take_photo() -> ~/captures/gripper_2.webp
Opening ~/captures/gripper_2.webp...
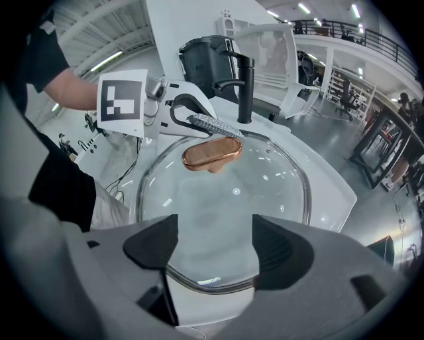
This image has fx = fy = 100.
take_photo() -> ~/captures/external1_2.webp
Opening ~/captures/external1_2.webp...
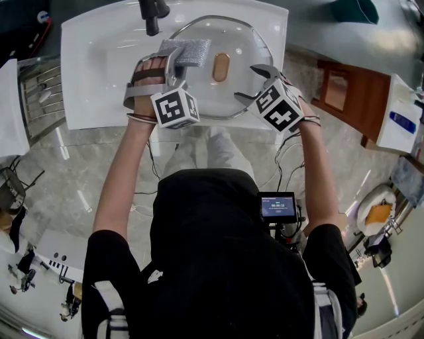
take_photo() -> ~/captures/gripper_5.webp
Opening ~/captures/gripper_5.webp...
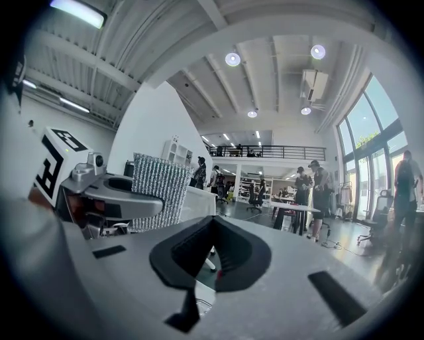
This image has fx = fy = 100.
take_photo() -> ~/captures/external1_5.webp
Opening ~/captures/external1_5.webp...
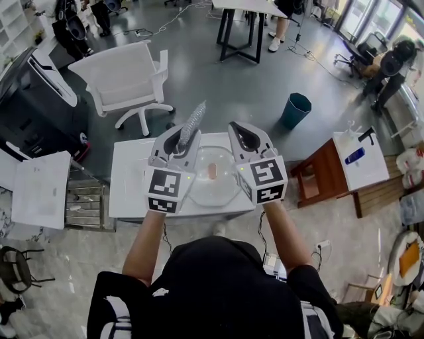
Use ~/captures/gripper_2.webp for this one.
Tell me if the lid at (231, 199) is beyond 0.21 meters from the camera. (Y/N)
N
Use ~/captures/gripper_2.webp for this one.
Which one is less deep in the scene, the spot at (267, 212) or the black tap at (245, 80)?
the spot at (267, 212)
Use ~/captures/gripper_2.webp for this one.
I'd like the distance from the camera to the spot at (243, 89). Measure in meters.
0.213 meters
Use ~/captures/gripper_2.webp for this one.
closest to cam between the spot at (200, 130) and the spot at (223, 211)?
the spot at (223, 211)
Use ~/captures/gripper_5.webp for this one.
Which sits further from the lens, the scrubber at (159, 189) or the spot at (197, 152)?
the spot at (197, 152)
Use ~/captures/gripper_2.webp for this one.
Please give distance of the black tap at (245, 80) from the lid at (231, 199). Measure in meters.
0.267 meters
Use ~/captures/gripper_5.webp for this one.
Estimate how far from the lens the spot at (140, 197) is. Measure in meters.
0.109 meters
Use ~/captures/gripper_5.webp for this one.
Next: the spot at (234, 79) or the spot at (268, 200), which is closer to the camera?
the spot at (234, 79)
